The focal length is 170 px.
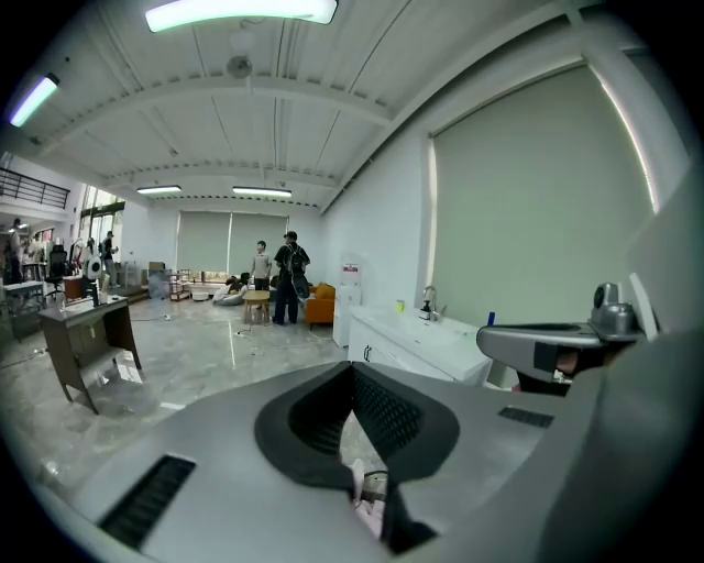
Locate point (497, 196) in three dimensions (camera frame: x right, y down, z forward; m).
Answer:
(0.993, -0.586, 0.837)

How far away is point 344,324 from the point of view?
2.264 m

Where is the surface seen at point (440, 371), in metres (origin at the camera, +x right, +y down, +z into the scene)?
(0.363, 0.362, 0.583)

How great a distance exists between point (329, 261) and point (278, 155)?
2574 mm

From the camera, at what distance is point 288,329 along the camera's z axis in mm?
2684

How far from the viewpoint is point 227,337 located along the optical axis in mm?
2063

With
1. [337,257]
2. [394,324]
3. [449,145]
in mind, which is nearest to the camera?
[394,324]

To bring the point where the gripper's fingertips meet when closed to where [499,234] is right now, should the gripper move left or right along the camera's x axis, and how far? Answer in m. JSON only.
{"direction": "right", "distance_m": 0.966}

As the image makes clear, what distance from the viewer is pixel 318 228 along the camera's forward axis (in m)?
4.801

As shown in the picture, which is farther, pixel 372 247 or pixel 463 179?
pixel 372 247

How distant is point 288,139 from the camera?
1.864 meters

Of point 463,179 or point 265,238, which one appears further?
point 265,238

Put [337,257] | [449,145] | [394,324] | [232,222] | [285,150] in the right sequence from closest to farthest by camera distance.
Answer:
1. [394,324]
2. [449,145]
3. [285,150]
4. [337,257]
5. [232,222]

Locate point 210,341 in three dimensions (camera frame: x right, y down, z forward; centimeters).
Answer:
(-195.3, 82.2, 183.8)

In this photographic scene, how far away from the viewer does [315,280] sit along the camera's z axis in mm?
4947

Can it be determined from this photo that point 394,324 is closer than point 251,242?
Yes

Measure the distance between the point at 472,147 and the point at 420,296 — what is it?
1348mm

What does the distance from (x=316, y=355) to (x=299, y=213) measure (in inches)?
160.30

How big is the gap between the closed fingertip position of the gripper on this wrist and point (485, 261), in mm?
1264

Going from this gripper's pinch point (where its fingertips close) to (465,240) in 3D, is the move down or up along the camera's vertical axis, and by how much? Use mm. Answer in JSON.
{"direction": "up", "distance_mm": 376}

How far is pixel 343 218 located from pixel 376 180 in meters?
1.278

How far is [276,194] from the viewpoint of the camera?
117.67 inches

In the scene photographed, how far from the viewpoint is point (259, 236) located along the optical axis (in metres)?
4.385

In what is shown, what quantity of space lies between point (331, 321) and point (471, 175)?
2.749 meters

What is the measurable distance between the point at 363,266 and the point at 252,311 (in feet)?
8.976

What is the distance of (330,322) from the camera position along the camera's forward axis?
3.123 metres

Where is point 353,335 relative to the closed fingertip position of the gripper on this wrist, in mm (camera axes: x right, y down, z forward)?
(12, 397, 1248)
